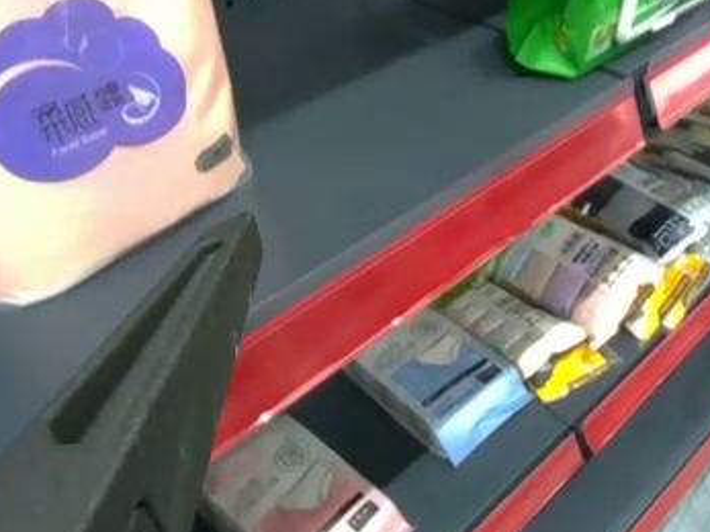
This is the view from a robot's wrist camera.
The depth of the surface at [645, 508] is 98.3cm.
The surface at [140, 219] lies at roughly 34.8cm from the camera.
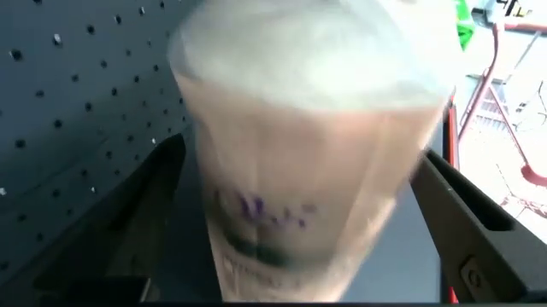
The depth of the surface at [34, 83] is 16.9cm.
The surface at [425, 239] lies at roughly 23.8cm from the camera.
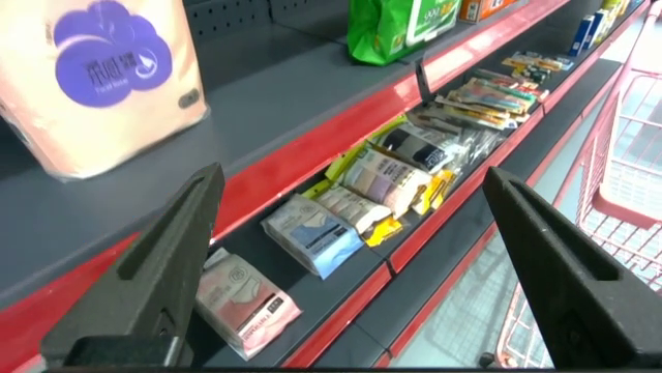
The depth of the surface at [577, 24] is 144.2cm.
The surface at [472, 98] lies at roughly 109.4cm from the camera.
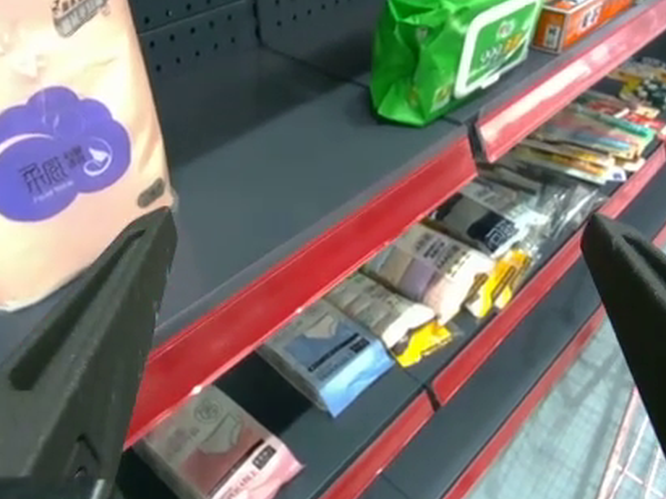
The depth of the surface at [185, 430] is 68.2cm.
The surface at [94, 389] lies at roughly 8.5cm from the camera.
